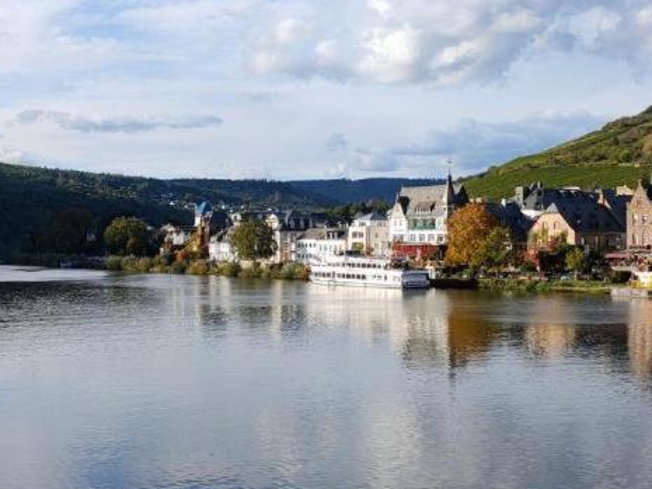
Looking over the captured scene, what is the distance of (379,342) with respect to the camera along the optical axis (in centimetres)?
5796

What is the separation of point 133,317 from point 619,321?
32369 mm

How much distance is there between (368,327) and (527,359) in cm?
1873

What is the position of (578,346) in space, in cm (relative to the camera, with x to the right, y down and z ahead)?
(1299, 529, 5402)

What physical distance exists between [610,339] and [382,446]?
3002 cm

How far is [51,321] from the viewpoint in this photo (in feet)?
220

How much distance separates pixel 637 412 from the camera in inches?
1415

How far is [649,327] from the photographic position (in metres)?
63.2

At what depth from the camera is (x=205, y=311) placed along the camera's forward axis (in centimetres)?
7728

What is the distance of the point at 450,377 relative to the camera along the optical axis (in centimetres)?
4408

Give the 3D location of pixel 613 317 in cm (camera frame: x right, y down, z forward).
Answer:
(1916, 488, 7003)

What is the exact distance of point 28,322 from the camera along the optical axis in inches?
2589

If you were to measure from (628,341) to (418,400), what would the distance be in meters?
22.0

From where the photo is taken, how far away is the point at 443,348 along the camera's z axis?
54407 millimetres

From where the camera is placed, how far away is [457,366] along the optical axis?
47394mm

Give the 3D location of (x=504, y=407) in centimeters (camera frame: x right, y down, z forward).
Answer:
(628, 576, 3696)
